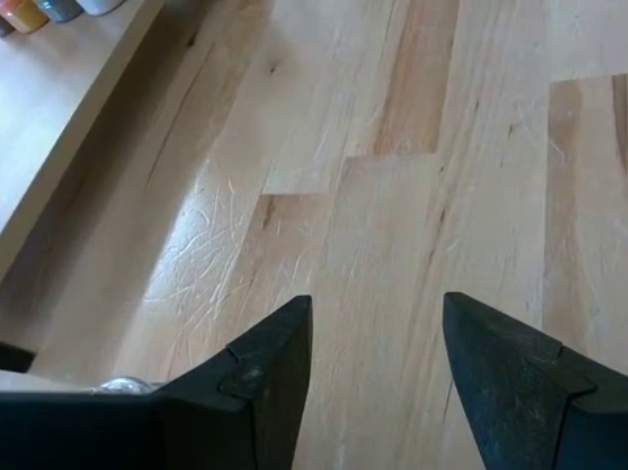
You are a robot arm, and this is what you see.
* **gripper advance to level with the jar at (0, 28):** 29 cm.
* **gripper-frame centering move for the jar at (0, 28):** Left by 29 cm; up by 10 cm.
